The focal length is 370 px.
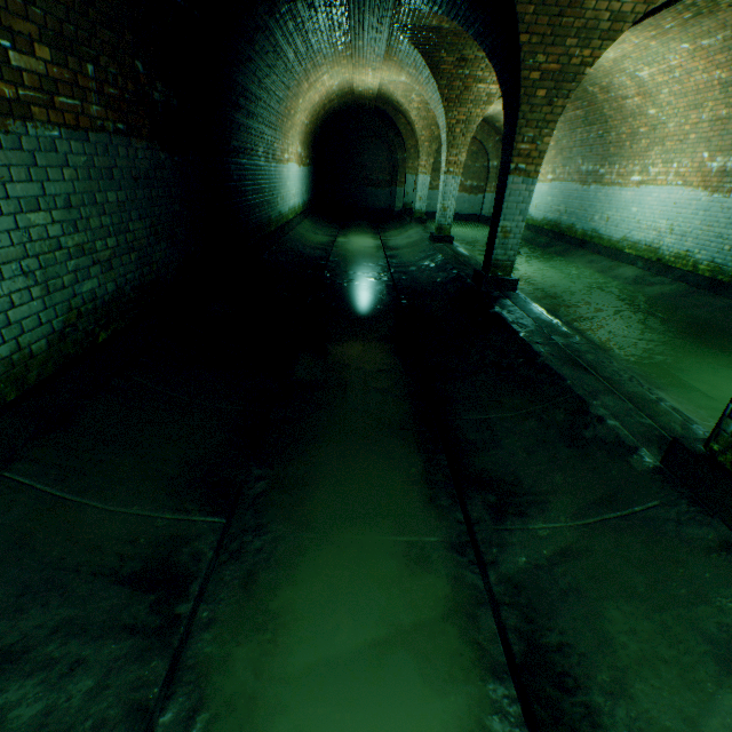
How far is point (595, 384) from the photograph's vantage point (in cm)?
362

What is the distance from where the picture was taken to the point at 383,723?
165 cm

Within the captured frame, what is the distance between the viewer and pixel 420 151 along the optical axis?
14.2m

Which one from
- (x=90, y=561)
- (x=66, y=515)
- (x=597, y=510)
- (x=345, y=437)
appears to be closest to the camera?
(x=90, y=561)

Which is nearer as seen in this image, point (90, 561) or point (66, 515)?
point (90, 561)

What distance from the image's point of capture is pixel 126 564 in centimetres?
207

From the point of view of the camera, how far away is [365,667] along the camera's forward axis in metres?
1.84

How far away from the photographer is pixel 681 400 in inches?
159

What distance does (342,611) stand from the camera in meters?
2.06

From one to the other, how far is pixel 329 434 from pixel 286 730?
2.08 metres

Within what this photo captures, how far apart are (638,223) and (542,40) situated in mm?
6931

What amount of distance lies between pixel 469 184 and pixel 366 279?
14.3 meters

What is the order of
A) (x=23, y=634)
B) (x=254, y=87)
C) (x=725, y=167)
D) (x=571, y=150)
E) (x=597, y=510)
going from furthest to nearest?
1. (x=571, y=150)
2. (x=725, y=167)
3. (x=254, y=87)
4. (x=597, y=510)
5. (x=23, y=634)

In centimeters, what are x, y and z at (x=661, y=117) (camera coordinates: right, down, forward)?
(694, -584, 859)

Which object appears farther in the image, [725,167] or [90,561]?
[725,167]

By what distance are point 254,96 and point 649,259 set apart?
386 inches

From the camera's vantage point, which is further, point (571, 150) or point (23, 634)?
point (571, 150)

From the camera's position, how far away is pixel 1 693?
5.00ft

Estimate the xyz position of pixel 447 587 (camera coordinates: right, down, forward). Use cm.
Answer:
(50, 134, 222)

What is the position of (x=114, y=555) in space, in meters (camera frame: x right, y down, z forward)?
(-1.44, 1.08, 2.10)

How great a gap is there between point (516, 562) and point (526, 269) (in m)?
10.1

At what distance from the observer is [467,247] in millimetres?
12594

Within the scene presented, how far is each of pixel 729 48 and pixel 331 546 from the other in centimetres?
1021
